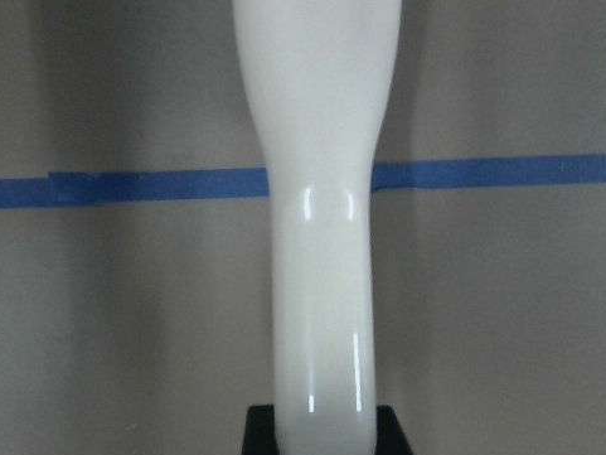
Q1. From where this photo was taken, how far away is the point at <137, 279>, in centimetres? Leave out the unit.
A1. 20.1

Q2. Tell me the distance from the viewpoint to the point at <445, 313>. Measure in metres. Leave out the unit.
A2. 0.214

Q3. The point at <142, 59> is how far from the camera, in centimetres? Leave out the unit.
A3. 18.5

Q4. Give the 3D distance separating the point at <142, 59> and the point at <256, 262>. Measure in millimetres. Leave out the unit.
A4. 77

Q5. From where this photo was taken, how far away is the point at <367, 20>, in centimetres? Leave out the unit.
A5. 12.4

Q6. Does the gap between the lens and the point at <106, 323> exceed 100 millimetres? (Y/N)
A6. Y

